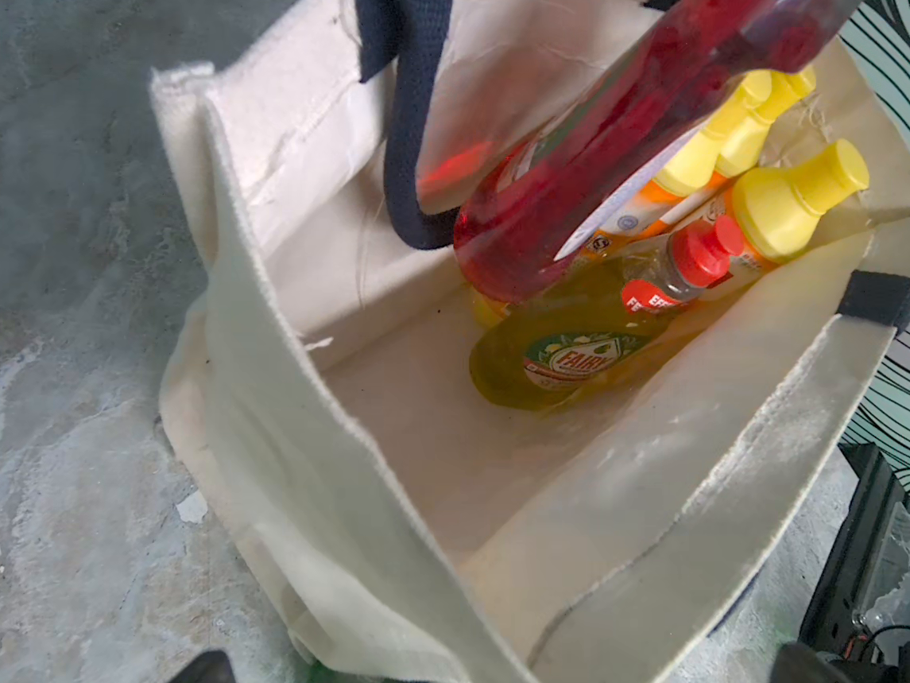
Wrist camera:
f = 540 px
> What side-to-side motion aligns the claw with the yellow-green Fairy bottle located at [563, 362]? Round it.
right: 4 centimeters
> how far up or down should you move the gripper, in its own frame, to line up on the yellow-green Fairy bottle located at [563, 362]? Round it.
down: 7 centimeters
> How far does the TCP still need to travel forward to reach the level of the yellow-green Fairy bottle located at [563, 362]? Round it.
24 centimeters
